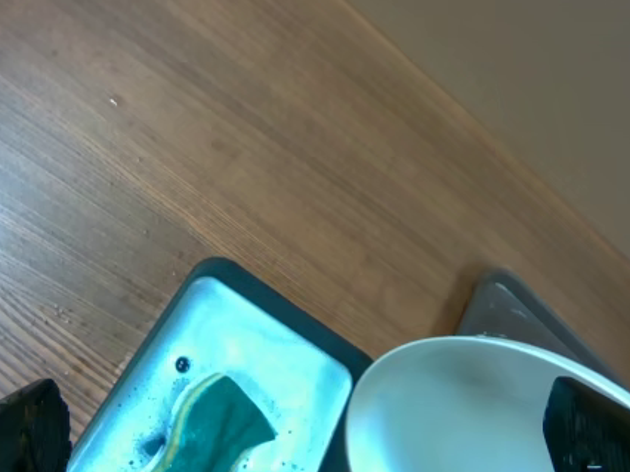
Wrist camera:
### Relative to my gripper, is the green sponge at pixel (222, 425) on the left or the right? Tell me briefly.
Measured against the claw, the green sponge at pixel (222, 425) lies left.

### What distance separates the green sponge at pixel (222, 425) from the camera (centimetres)? Round it. Tell me briefly.
The camera is separated from the green sponge at pixel (222, 425) by 37 centimeters.

